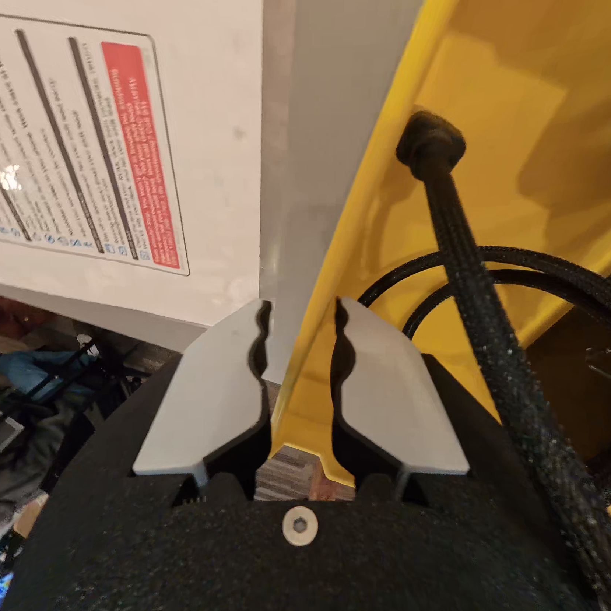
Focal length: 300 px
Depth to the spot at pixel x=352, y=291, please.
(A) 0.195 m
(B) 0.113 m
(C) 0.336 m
A

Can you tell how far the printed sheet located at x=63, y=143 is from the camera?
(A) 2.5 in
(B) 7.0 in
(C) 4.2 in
B

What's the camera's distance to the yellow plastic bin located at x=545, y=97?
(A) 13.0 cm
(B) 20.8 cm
A

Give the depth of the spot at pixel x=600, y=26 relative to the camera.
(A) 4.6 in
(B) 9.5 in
A

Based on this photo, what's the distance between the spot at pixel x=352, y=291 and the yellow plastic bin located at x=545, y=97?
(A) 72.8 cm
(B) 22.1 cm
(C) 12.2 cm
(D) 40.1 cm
C

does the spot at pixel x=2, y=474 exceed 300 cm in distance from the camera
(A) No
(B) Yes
A

